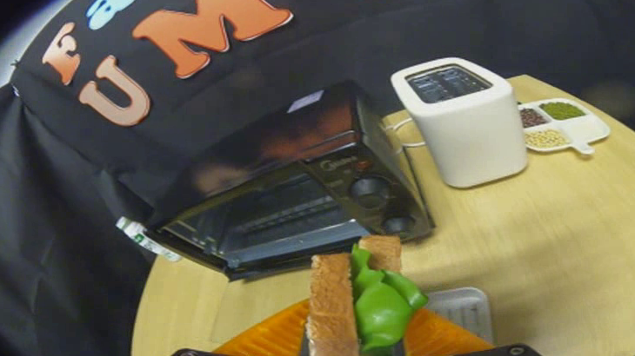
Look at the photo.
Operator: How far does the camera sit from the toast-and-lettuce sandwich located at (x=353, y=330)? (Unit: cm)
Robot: 8.5
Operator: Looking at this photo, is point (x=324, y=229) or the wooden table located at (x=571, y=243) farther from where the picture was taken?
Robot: point (x=324, y=229)
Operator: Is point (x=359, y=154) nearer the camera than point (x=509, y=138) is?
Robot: Yes
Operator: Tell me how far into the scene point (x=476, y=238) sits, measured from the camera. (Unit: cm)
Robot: 27.8
